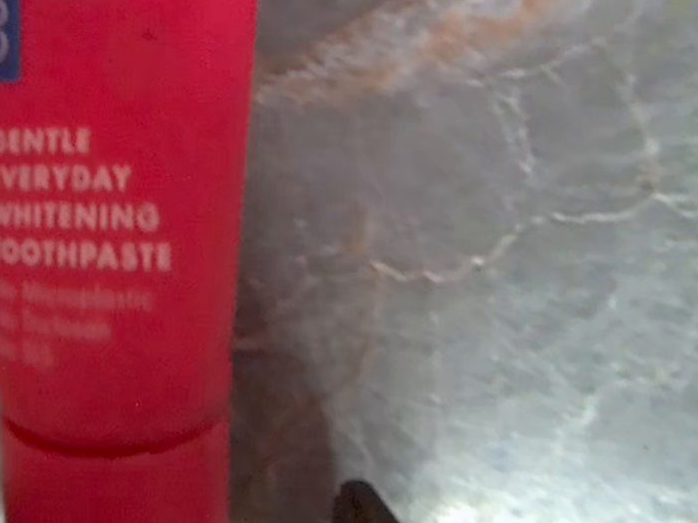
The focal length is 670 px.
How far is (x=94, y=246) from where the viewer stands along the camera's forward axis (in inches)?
2.94

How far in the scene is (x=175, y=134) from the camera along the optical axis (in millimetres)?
75

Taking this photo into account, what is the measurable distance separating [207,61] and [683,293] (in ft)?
0.24

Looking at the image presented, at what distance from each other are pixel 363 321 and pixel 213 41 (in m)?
0.05

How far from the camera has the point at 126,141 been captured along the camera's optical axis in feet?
0.24

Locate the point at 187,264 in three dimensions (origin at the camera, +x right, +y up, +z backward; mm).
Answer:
(-19, 0, -80)

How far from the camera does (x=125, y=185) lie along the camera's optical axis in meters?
0.07

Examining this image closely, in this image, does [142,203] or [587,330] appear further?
[587,330]

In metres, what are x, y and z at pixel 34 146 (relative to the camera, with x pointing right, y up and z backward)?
(-0.036, 0.012, -0.071)

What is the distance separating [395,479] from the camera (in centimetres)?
11.1

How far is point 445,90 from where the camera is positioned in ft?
0.32

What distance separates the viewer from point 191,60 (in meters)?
0.07

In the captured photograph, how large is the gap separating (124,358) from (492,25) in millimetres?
63

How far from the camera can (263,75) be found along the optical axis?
3.67 inches

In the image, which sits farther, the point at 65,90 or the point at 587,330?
the point at 587,330

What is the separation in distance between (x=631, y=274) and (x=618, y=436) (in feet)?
0.07

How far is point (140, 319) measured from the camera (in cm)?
7.8

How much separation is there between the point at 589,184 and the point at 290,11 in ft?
0.15

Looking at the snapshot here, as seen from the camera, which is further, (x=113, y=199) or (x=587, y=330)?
(x=587, y=330)

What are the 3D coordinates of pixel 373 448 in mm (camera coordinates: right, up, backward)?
(2, -25, -110)

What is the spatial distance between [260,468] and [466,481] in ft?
0.10
